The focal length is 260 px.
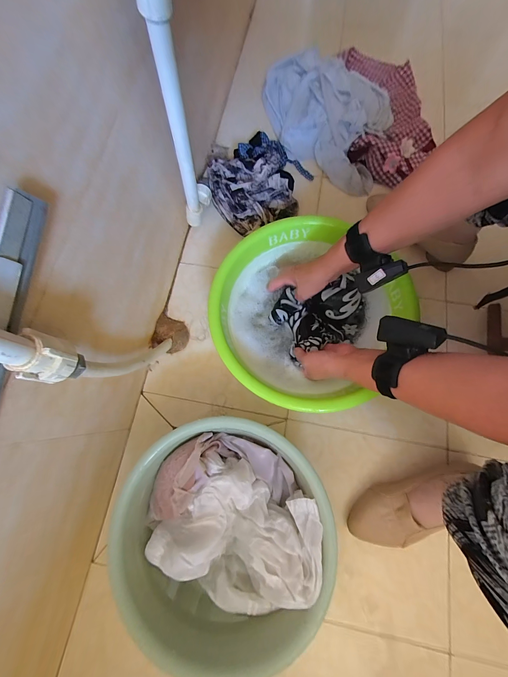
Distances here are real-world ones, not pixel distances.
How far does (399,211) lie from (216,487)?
45.6 cm

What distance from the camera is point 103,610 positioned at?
44.6 cm

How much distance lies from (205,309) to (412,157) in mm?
583

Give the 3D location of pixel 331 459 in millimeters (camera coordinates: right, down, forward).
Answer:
(146, 227, 493)

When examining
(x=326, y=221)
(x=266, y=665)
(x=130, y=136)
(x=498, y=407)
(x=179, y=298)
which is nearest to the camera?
(x=498, y=407)

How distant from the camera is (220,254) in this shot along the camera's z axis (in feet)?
2.001

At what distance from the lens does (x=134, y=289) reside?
454 millimetres

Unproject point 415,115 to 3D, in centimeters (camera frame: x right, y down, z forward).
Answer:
(42.0, -58.2, 68.2)

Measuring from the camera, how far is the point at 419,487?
1.410ft

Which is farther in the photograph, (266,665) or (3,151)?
(266,665)

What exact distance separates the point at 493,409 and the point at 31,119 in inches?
19.54

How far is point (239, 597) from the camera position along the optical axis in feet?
1.194

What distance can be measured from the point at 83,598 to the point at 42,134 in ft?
2.201

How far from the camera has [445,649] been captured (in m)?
0.413

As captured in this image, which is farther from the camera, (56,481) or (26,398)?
(56,481)

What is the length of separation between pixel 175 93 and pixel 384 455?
66.7 cm

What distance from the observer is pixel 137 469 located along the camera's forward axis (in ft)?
1.289

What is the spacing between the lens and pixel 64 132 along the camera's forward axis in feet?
0.919

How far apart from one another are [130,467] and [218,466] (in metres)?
0.211

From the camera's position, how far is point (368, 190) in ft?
2.111

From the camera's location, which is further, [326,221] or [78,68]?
[326,221]

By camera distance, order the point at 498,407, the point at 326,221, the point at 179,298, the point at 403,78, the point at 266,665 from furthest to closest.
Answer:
the point at 403,78 → the point at 179,298 → the point at 326,221 → the point at 266,665 → the point at 498,407

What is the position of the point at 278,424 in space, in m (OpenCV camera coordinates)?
(0.048, 0.169, 0.512)
